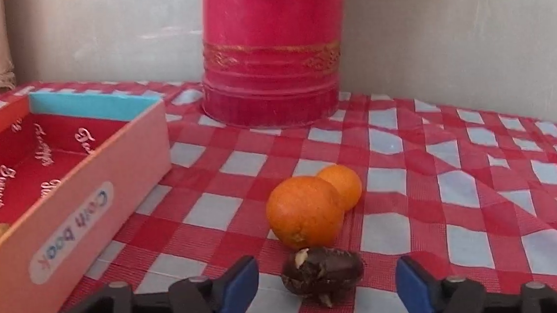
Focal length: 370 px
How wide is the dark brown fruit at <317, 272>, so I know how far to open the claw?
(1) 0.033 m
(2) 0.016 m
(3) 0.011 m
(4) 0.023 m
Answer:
(1) 0.033 m
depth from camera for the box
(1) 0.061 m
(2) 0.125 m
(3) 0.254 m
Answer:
(3) 0.254 m
